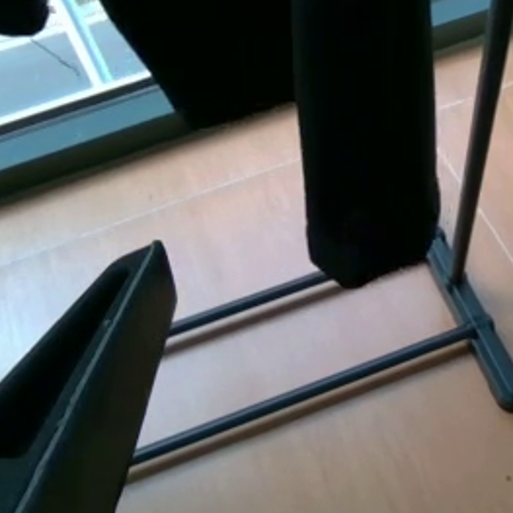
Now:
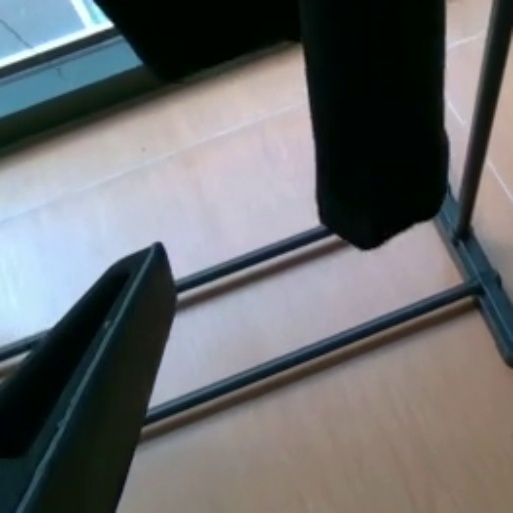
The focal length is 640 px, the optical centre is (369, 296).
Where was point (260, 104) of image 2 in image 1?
[264, 157]
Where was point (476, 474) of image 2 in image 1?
out of view
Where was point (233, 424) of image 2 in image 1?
[228, 463]
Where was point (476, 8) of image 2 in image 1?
[467, 73]
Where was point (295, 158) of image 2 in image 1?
[296, 208]
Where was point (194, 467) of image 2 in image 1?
[187, 505]
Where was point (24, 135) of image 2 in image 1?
[36, 183]
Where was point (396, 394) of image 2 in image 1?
[391, 436]
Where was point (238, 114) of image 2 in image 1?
[243, 166]
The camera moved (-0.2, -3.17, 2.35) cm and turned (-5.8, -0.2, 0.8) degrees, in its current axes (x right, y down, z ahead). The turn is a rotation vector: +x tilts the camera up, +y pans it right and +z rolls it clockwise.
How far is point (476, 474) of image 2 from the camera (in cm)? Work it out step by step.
Match in image 1: out of view, so can't triangulate
Depth ~ 80.8 cm
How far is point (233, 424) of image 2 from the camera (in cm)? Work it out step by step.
Match in image 1: (228, 463)
Lens distortion: small
Corrected for the turn = (228, 463) rotated by (5.8, 0.2, -0.8) degrees = (235, 397)
Parallax in y = 397 - 424 = -27 px
Pixels from centre = 397 - 296 = 101 px
Depth = (focal length * move down - pixels from centre * move ahead) / parallax = (640 * (-3.17) - 101 * 2.35) / (-27) = (-2028.8 - 237.35) / (-27) = -2266.15 / (-27) = 83.9 cm
